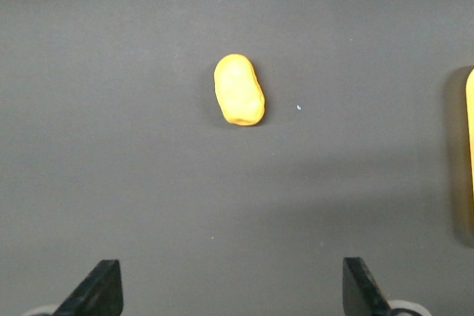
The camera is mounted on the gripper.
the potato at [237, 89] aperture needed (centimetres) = 5.5
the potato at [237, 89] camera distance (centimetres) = 48.2
